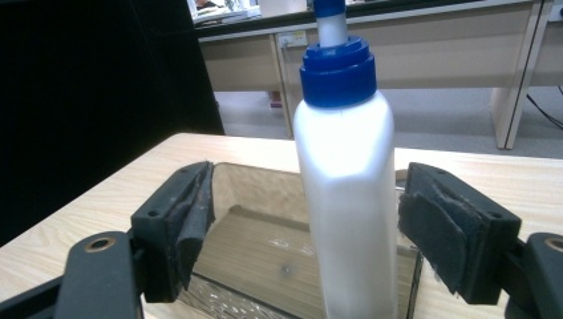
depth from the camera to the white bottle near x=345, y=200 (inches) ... 5
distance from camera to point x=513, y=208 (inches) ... 13
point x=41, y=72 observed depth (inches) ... 42
